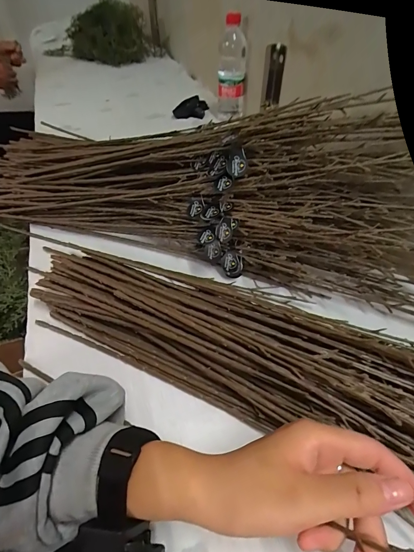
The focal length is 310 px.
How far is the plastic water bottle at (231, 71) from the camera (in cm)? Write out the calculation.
Edges: (234, 11), (230, 117)
Physical span ~ 26.3 cm
Apparent span = sqrt((234 - 230)**2 + (117 - 11)**2) = 106 px
Depth = focal length * physical span / apparent span = 310 * 26.3 / 106 = 76.9 cm
